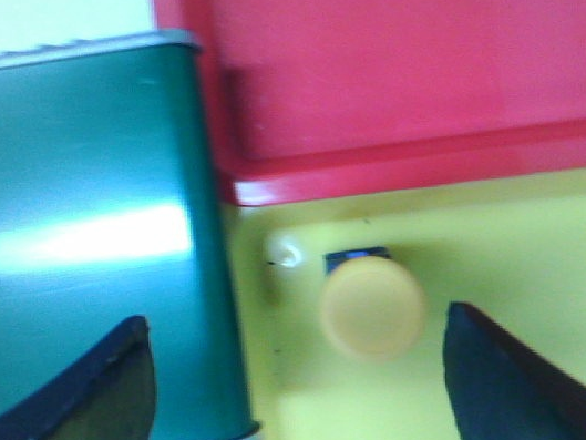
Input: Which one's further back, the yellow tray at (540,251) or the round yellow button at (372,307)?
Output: the yellow tray
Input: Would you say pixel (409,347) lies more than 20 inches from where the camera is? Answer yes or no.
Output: no
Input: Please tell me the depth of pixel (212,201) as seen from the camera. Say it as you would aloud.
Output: eight inches
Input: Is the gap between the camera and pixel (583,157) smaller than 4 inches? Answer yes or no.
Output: no
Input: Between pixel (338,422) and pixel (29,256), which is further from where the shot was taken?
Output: pixel (338,422)
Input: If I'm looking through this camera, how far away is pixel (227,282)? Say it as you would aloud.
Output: eight inches
